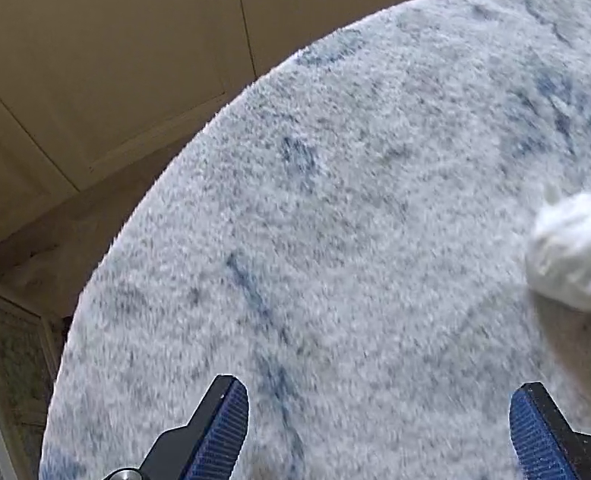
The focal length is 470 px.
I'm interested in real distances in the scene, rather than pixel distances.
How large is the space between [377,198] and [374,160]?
0.59 inches

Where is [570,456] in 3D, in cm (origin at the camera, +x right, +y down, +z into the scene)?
(5.3, 4.3, 7.4)

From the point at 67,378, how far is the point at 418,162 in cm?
14.1

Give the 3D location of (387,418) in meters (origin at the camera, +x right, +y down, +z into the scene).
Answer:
(0.025, 0.051, 0.128)

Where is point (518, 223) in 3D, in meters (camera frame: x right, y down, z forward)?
(0.075, -0.006, 0.147)

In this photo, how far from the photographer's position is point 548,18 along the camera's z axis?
7.39 inches

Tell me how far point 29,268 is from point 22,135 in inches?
12.96

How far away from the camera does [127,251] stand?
15.6 cm

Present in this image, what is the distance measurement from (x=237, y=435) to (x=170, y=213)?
80mm

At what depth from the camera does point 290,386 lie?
13.4 centimetres

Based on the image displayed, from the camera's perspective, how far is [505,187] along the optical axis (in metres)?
0.153

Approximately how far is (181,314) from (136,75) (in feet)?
2.332

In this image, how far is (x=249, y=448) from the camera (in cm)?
12.8

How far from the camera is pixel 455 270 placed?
14.3cm

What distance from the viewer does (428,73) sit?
0.577 ft

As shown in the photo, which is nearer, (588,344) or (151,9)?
(588,344)

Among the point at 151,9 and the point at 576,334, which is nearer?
the point at 576,334

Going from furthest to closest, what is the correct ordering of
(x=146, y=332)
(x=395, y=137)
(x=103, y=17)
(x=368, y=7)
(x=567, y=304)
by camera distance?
1. (x=368, y=7)
2. (x=103, y=17)
3. (x=395, y=137)
4. (x=146, y=332)
5. (x=567, y=304)

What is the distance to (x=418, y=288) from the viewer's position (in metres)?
0.142

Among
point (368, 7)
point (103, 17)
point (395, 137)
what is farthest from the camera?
point (368, 7)

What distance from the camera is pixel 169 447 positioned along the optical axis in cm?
9.0

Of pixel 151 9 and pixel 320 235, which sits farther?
pixel 151 9

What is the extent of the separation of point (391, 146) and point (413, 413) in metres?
0.091
